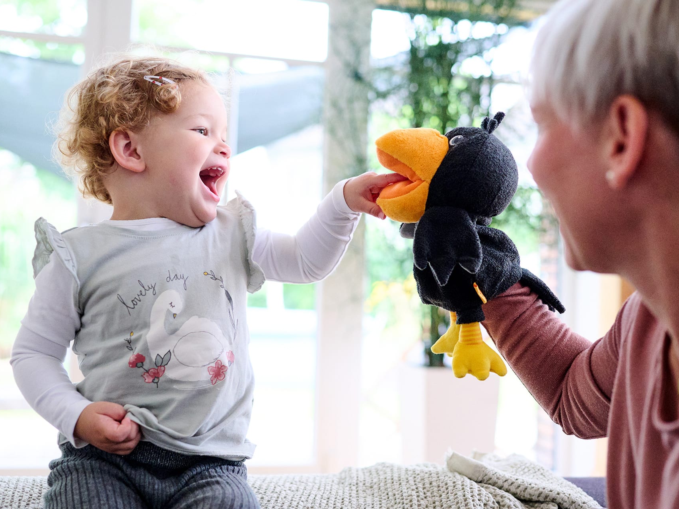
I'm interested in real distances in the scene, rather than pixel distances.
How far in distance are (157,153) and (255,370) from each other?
1682 mm

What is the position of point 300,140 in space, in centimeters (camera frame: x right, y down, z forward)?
(-17, -50, 269)

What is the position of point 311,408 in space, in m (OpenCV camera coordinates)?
(-0.13, 0.69, 2.73)

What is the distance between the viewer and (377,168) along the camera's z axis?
265 cm

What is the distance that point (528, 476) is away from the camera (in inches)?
52.2

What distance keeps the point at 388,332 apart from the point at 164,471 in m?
1.85

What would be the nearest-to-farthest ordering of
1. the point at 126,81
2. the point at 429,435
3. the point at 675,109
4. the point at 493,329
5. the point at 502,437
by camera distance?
the point at 675,109
the point at 493,329
the point at 126,81
the point at 429,435
the point at 502,437

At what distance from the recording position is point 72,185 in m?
2.47

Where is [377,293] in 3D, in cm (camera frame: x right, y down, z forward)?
(17, 18, 274)

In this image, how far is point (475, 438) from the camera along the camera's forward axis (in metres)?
2.47

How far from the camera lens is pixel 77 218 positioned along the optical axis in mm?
2472

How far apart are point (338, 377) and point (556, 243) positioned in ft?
3.81

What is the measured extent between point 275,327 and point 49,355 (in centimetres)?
162

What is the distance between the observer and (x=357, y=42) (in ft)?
8.59

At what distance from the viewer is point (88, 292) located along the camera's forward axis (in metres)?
1.09

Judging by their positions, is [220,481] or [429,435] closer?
[220,481]

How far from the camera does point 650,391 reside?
2.20ft

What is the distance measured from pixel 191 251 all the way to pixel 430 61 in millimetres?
1680

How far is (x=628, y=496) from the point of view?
2.32 ft

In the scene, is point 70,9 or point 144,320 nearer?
point 144,320

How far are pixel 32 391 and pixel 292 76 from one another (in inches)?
75.7

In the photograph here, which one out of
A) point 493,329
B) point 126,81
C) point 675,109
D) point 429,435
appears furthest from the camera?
point 429,435

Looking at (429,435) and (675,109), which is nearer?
(675,109)
